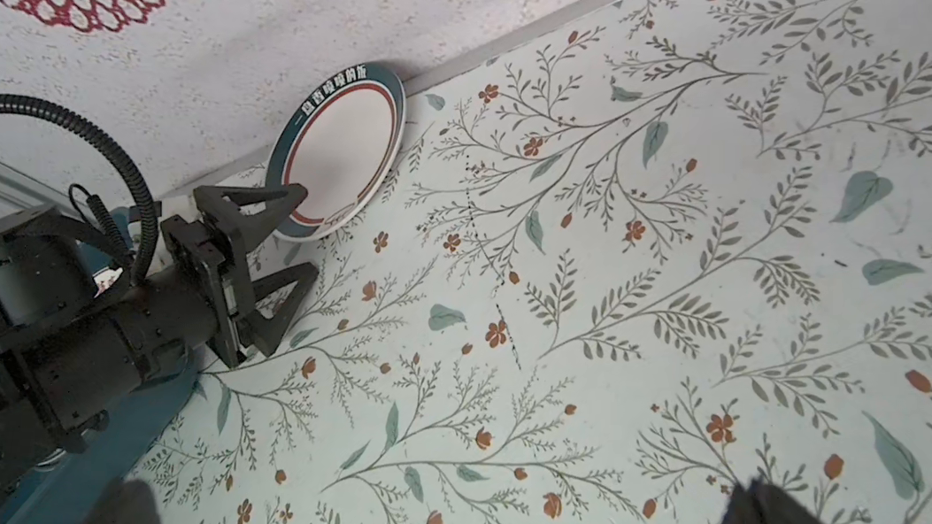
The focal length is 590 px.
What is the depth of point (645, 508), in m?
0.295
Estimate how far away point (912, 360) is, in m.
0.262
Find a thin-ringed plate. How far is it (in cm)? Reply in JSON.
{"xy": [338, 144], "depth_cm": 57.5}
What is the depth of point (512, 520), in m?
0.328
